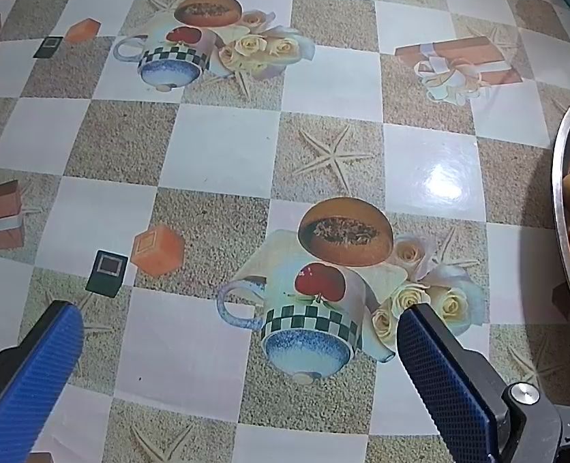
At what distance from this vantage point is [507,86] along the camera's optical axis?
0.275 metres

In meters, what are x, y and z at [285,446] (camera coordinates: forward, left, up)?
(0.194, -0.003, -0.110)

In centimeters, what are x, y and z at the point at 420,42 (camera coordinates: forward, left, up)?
(28.6, -10.7, 14.1)

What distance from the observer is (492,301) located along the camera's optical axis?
0.223 metres

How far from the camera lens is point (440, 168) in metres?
0.251

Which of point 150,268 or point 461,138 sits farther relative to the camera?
point 461,138

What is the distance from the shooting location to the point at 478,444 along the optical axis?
7.2cm

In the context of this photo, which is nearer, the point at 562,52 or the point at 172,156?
the point at 172,156

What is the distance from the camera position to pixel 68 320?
10.0cm

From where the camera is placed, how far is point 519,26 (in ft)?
0.981

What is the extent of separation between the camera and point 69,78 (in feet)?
0.879

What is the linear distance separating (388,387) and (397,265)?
2.66 inches

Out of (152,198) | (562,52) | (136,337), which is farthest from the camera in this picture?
(562,52)

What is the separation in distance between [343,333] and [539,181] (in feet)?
0.565

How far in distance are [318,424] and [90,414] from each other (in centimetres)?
12.0

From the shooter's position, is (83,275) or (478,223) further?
(478,223)

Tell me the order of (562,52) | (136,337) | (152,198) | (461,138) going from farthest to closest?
(562,52), (461,138), (152,198), (136,337)

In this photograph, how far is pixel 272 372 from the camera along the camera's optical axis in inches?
8.16

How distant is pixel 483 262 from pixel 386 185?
0.076 metres

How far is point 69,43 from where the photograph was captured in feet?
0.916

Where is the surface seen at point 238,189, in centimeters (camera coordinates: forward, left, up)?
(24.2, 2.7, 2.4)

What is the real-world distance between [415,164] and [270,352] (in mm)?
142

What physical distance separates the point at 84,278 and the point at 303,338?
0.126 m
